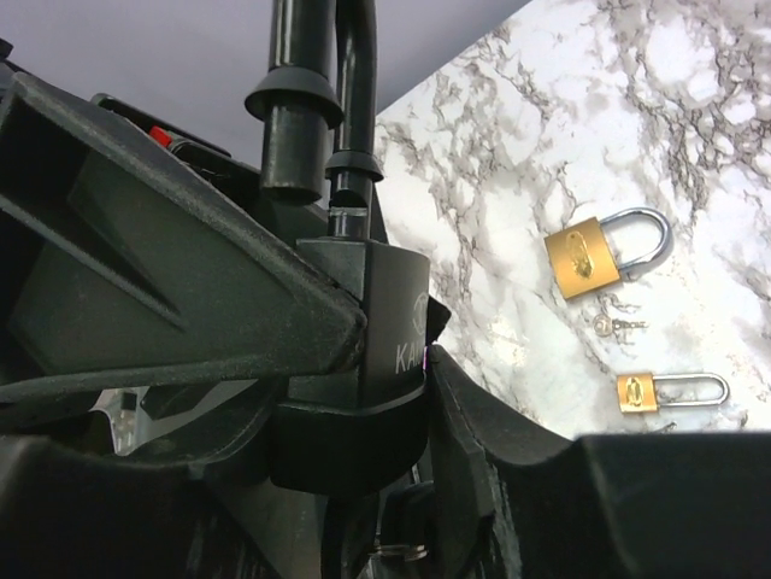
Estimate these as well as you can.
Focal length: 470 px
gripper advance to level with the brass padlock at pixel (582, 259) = 21.0 centimeters
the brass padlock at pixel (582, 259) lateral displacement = right 18.0 centimeters
